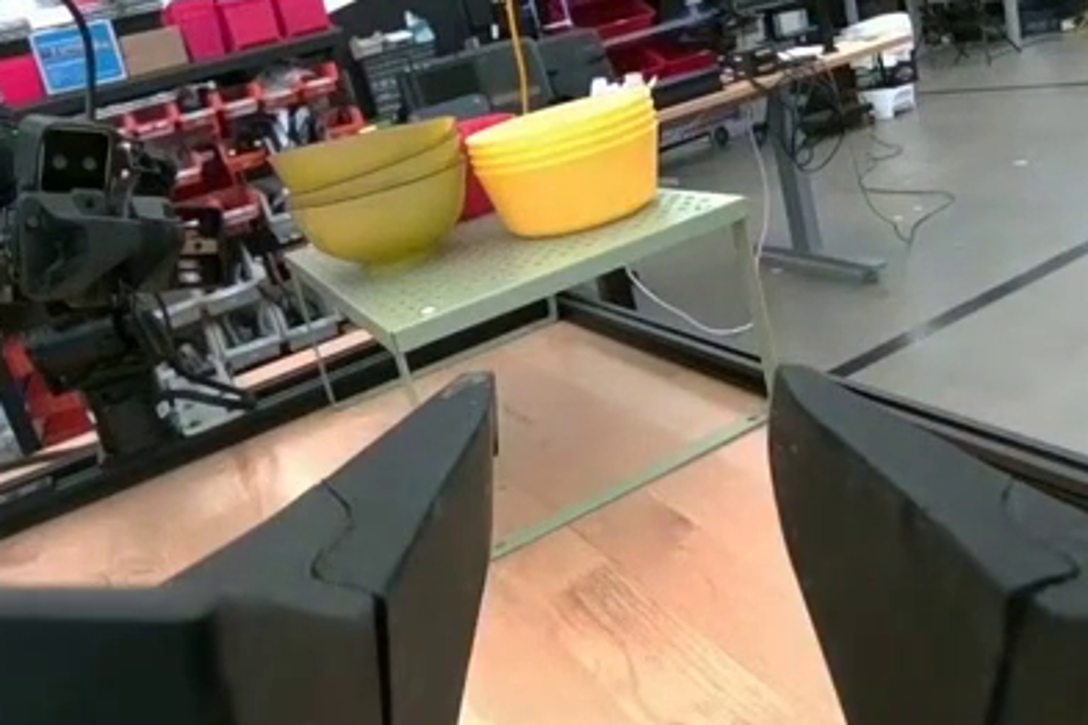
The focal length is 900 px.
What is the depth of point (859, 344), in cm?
257.6
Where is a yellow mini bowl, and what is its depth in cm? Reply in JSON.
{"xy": [568, 195], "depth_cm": 47.9}
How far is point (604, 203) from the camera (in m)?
0.484
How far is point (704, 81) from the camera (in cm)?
275.8
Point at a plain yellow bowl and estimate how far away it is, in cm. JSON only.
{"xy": [383, 228], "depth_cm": 52.7}
